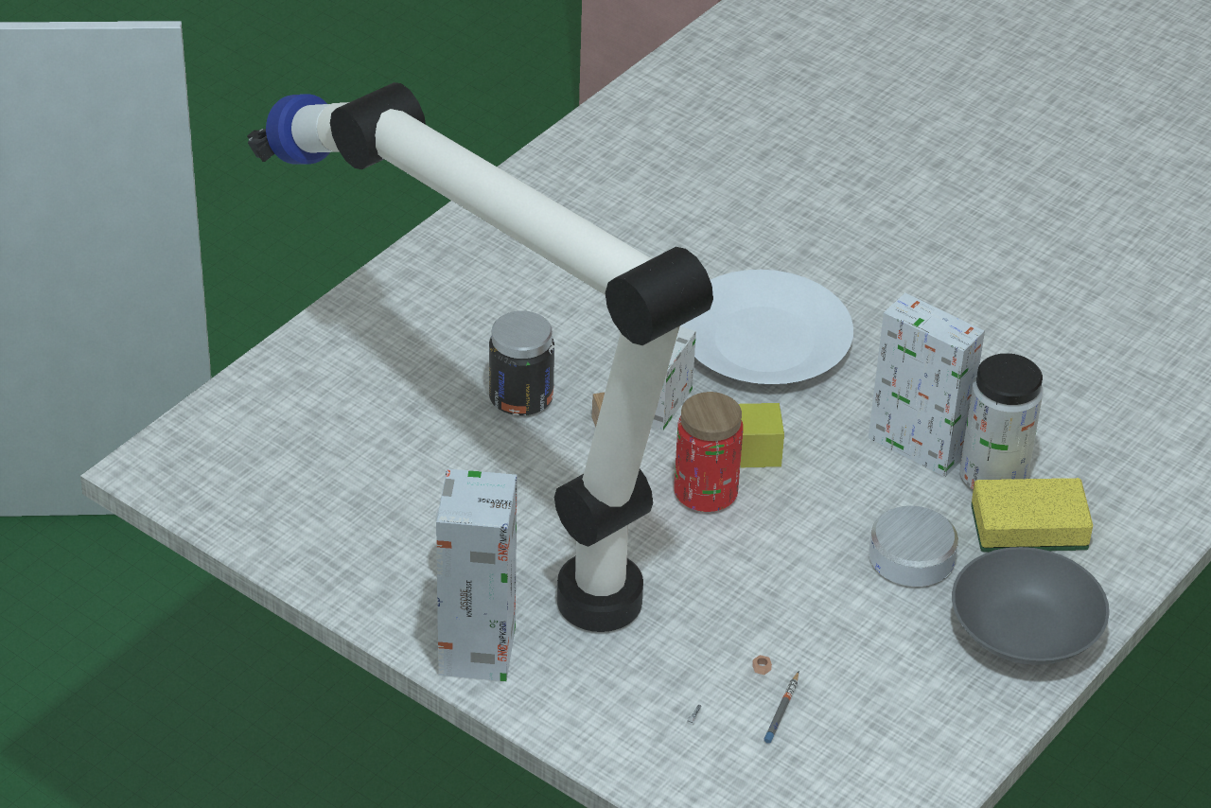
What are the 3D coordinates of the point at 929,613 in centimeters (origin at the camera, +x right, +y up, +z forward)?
(31.3, -20.2, 279.7)

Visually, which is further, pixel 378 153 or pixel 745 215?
pixel 745 215

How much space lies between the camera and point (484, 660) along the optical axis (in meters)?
2.70

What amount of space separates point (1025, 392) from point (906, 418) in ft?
0.48

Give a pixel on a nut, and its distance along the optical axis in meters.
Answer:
[762,660], 2.739 meters

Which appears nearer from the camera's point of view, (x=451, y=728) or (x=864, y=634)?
(x=864, y=634)

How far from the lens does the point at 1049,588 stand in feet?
9.21

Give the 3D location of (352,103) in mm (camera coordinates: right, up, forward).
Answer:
(-240, 285, 2747)

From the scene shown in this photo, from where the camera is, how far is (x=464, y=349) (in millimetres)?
3063

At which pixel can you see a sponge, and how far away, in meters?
(1031, 514), 2.853 meters

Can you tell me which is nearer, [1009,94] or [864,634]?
[864,634]

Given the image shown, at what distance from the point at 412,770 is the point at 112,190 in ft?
2.61

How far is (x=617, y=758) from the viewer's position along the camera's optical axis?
8.695 feet

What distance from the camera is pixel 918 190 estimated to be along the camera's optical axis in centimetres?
328.7

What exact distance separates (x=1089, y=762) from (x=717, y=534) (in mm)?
929

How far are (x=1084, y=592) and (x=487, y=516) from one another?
606mm

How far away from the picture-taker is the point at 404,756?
3.57 m

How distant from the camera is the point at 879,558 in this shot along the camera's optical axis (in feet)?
9.25

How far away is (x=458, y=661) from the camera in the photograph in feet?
8.87
